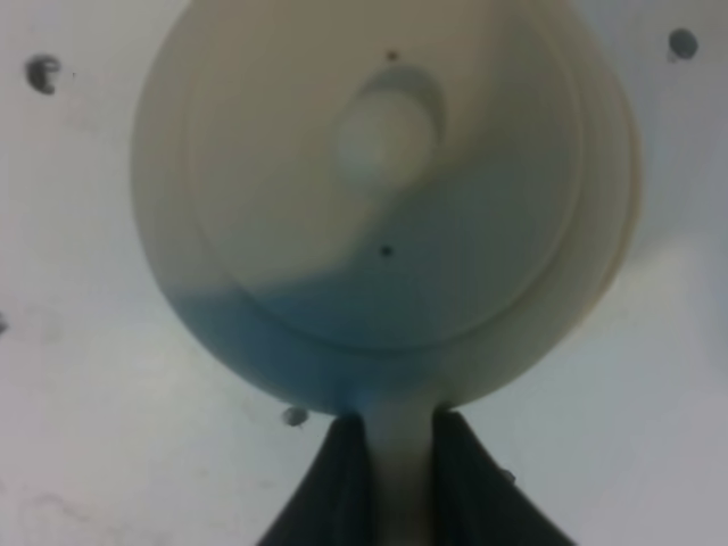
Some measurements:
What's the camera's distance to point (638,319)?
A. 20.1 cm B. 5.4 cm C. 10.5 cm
A
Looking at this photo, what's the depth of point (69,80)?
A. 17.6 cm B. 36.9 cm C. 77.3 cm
A
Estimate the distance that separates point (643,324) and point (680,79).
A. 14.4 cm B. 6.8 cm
B
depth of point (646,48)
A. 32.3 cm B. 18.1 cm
B
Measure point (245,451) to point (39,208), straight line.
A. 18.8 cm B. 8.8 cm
B
